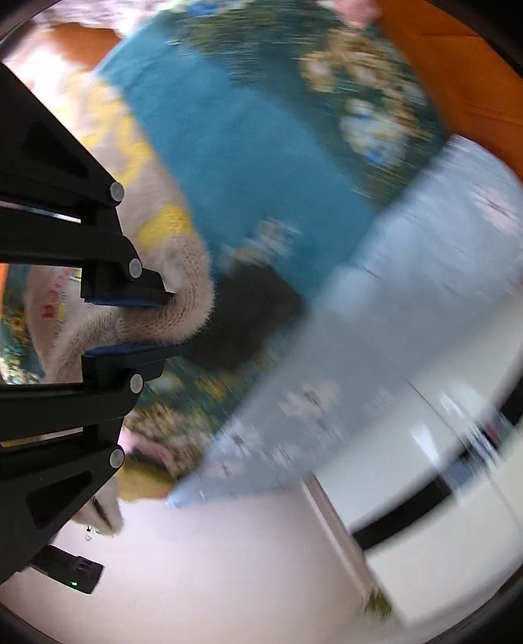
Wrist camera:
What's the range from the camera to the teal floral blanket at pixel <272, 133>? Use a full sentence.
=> The teal floral blanket at pixel <272, 133> sits 37.0 cm from the camera.
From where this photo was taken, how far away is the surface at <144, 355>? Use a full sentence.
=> The range from the camera to the surface at <144, 355> is 8.0 cm.
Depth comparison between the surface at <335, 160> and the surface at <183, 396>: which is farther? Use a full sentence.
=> Looking at the surface at <335, 160> and the surface at <183, 396>, the one further back is the surface at <183, 396>.
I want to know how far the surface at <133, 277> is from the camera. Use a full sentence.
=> The surface at <133, 277> sits 7.1 cm from the camera.
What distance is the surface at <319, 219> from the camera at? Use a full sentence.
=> The surface at <319, 219> is at a depth of 50.5 cm.
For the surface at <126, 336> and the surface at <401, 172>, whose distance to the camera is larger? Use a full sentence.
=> Measured from the camera, the farther of the surface at <126, 336> and the surface at <401, 172> is the surface at <401, 172>.
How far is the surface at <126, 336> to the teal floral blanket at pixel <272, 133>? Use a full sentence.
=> The 3D distance between the surface at <126, 336> and the teal floral blanket at pixel <272, 133> comes to 46.1 cm.
